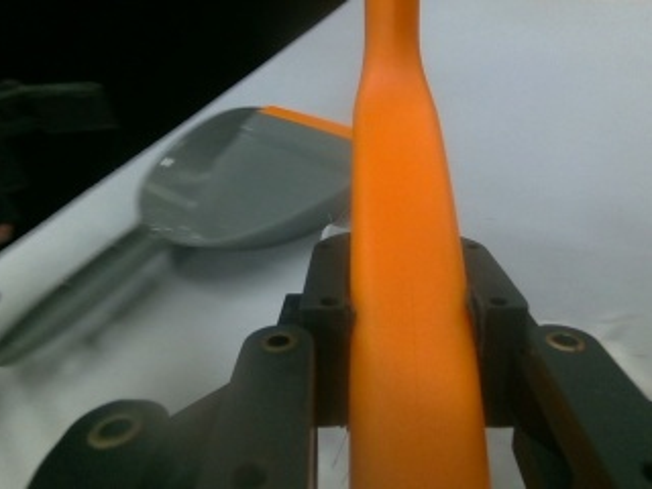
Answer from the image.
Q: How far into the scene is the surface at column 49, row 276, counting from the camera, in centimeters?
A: 34.9 cm
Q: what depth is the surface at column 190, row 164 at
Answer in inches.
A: 13.9 in
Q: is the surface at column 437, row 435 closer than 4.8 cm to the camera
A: nope
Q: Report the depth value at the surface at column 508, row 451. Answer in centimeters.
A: 15.1 cm
